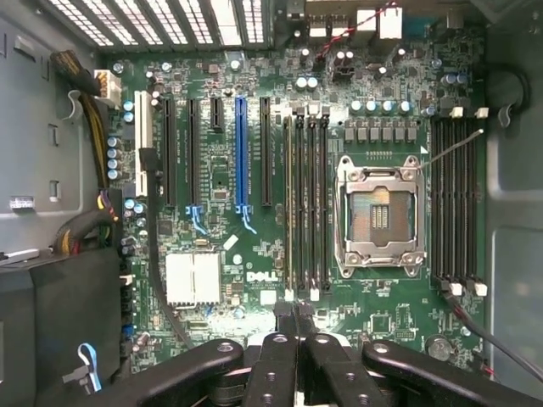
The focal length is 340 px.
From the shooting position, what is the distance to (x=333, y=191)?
28.2 centimetres

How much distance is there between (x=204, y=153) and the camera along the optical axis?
284 mm

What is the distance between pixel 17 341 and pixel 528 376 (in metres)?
0.326

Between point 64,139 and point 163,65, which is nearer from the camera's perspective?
point 64,139

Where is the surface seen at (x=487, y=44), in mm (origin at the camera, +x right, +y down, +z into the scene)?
(182, -137, 277)

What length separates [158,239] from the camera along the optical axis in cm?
28.6

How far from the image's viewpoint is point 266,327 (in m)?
0.284

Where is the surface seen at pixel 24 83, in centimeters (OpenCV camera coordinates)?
(-14.9, -7.5, 20.0)

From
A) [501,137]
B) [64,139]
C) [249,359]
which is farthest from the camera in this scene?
[501,137]

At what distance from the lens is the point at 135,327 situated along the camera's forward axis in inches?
11.30

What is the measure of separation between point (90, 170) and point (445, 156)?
29.2 cm

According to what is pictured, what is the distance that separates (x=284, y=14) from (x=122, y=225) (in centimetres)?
21.7

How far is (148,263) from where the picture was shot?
286 millimetres

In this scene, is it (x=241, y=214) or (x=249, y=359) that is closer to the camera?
(x=249, y=359)

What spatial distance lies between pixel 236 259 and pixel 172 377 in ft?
0.651

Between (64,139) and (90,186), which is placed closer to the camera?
(64,139)

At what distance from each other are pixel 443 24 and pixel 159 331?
345 mm

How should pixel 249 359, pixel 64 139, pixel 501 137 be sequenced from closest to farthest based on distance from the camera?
pixel 249 359
pixel 64 139
pixel 501 137

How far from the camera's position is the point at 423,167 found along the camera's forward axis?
281mm

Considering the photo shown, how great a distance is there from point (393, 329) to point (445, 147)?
160 mm

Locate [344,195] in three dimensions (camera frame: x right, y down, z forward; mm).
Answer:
(62, -10, 279)

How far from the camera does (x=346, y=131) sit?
0.274m

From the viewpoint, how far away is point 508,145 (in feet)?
0.857
